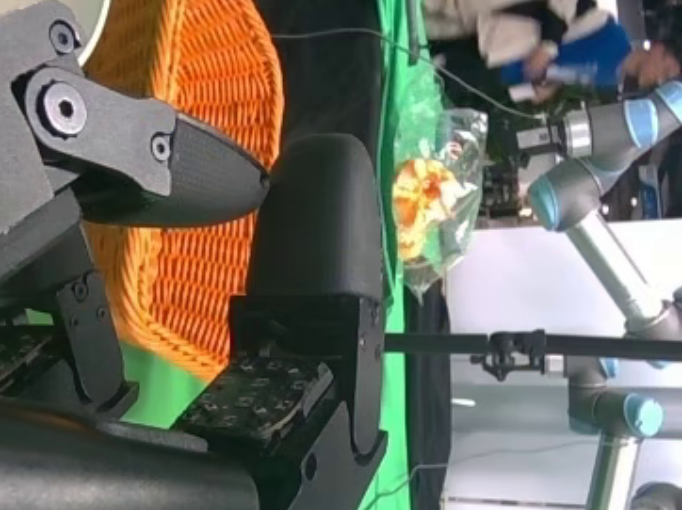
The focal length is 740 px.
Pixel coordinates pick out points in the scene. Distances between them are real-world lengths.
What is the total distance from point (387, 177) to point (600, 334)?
3.255 feet

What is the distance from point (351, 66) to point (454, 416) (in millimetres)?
880

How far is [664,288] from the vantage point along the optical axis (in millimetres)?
1855

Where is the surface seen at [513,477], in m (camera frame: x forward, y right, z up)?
(1.802, 0.418, -0.545)

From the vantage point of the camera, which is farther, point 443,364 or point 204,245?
point 443,364

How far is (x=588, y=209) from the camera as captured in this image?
5.100 ft

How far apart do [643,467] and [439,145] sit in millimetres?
1026

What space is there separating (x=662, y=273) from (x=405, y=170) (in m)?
1.08

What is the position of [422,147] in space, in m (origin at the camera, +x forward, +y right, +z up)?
(1.066, 0.113, 0.150)

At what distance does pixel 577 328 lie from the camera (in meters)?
1.83

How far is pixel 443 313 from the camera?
1320 mm

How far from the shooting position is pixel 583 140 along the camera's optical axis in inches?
46.85

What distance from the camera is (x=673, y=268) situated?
187.2cm

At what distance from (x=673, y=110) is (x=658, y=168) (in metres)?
4.01

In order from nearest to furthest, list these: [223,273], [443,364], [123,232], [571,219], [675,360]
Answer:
[123,232]
[223,273]
[675,360]
[443,364]
[571,219]

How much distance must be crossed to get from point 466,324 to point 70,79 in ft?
5.99

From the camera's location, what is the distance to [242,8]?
543mm

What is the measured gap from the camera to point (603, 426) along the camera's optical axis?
4.533ft

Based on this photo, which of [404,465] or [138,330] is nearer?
[138,330]

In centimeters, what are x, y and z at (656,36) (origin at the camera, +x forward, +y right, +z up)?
(495.2, 198.8, 137.9)

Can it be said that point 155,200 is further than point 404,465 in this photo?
No

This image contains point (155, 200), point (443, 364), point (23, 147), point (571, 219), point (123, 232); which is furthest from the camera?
point (571, 219)

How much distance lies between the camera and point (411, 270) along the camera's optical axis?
1.09 metres
